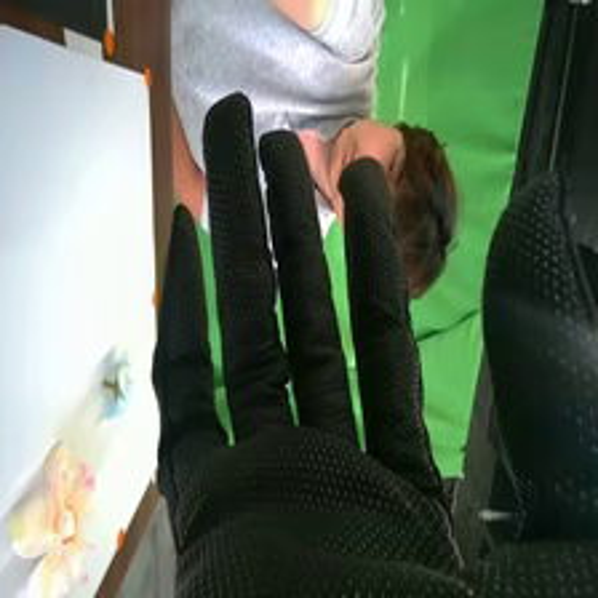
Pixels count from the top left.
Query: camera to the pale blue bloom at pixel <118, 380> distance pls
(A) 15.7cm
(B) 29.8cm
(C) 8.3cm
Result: B
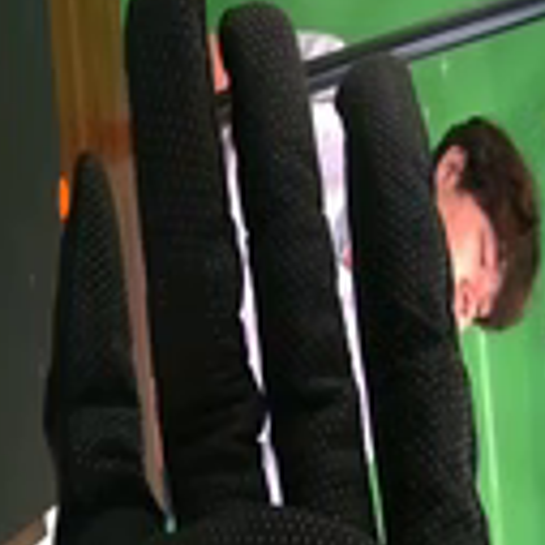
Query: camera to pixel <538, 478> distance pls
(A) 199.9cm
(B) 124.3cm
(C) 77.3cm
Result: B
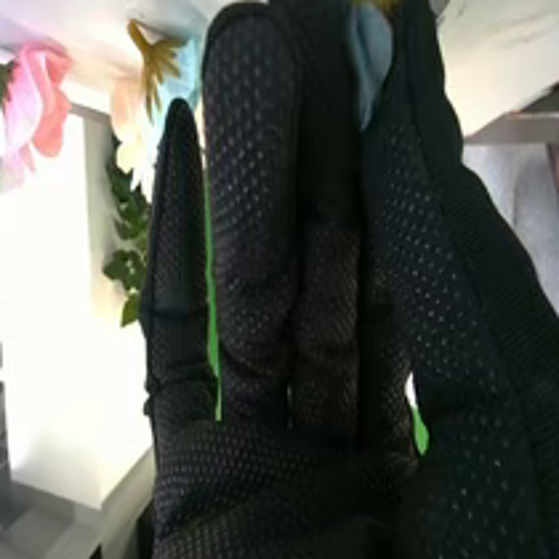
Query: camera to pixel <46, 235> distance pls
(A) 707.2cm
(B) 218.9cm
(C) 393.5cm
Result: B
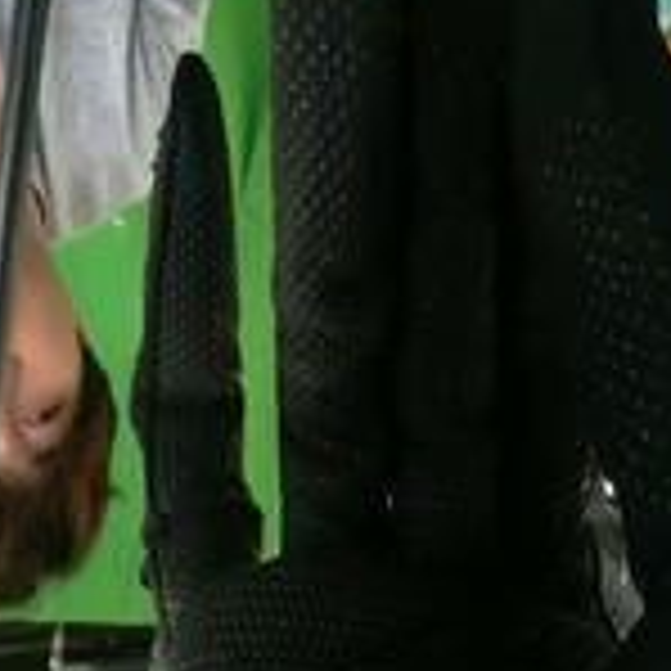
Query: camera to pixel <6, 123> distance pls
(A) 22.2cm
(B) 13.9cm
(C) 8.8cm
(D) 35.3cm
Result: D
